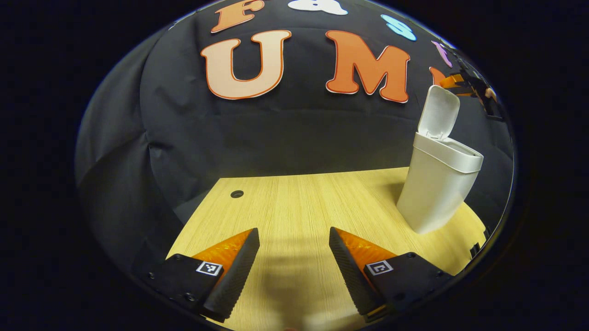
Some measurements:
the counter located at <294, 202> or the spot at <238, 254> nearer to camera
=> The spot at <238, 254> is closer to the camera.
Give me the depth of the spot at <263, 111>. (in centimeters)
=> The camera is 43.7 cm from the spot at <263, 111>.
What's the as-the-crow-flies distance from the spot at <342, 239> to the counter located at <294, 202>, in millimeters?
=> It's about 386 mm.
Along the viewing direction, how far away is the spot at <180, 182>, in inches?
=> I'd estimate 19.1 in.
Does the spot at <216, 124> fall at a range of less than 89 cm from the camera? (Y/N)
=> Y.
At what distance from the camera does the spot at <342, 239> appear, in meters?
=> Depth: 0.116 m.
